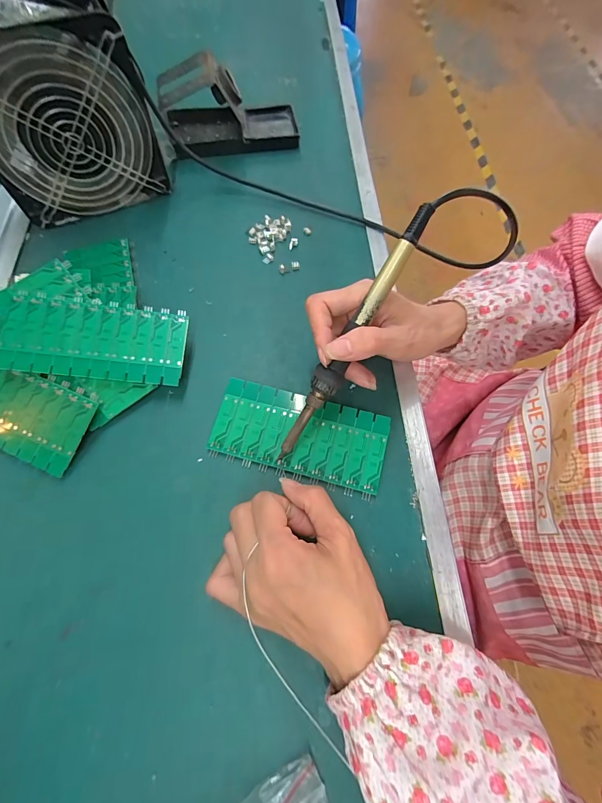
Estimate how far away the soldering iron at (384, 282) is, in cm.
24.4
